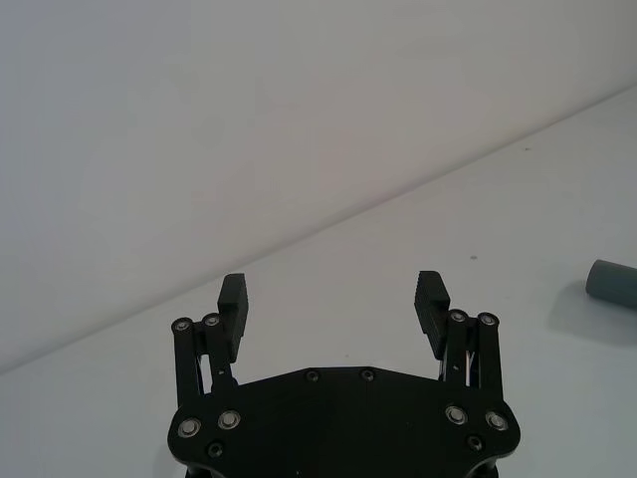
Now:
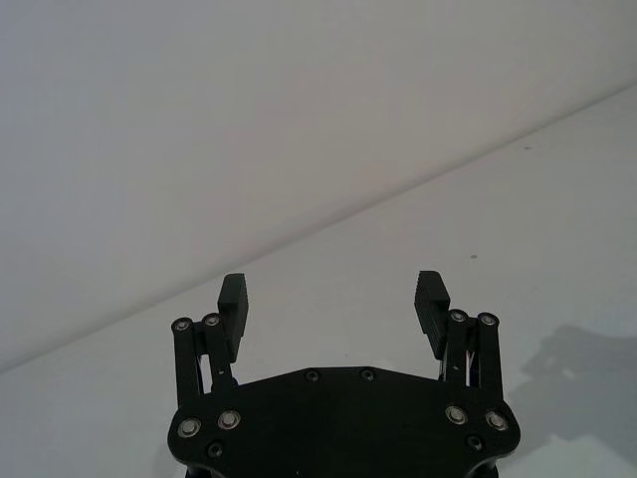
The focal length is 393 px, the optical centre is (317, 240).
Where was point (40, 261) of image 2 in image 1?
[41, 262]
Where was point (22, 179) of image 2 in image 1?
[23, 181]
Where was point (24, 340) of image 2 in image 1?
[25, 341]
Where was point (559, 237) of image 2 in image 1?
[558, 237]
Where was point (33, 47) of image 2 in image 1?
[34, 49]
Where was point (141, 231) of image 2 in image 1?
[142, 232]
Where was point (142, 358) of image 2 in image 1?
[143, 358]
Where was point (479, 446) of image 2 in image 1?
on the gripper
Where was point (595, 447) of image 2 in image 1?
[594, 446]
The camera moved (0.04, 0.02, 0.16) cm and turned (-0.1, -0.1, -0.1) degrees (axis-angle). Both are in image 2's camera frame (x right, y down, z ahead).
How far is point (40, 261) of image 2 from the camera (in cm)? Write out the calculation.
Same point in image 1: (41, 262)
Lens distortion: small
With the camera's turn undone = (41, 262) rotated by (0.1, 0.1, 0.1) degrees = (42, 261)
Shift in x = 42 - 40 = 2 px, too small to triangulate
Estimated depth ≈ 36.8 cm
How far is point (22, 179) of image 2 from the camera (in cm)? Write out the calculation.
Same point in image 1: (23, 181)
Lens distortion: small
With the camera's turn undone = (23, 181) rotated by (0.1, 0.1, 0.1) degrees = (24, 180)
Shift in x = 24 - 22 = 2 px, too small to triangulate
Estimated depth ≈ 33.6 cm
